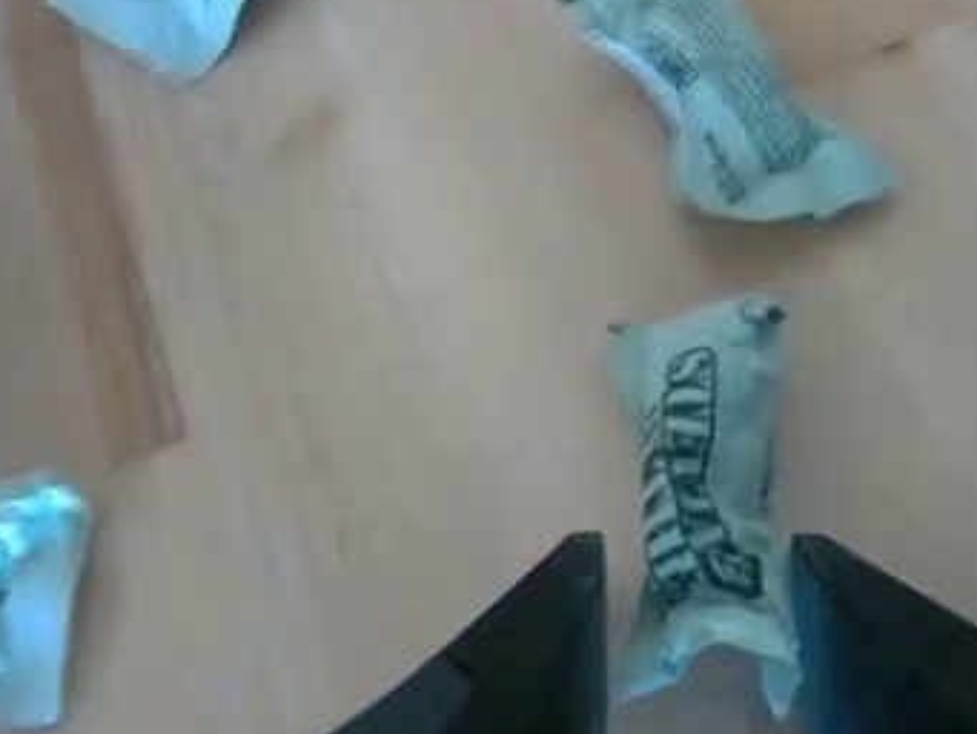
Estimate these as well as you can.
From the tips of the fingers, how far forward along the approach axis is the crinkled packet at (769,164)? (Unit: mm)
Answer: 35 mm.
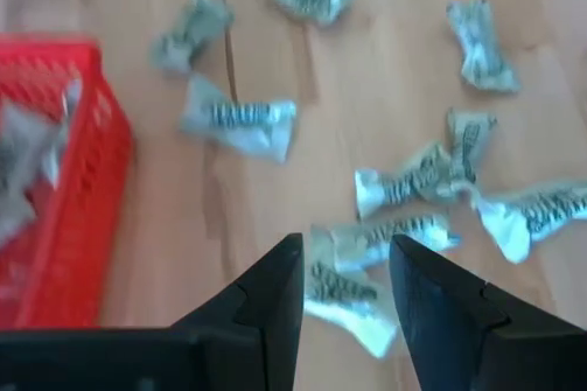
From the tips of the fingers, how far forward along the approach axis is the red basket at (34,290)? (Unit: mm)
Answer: 7 mm.
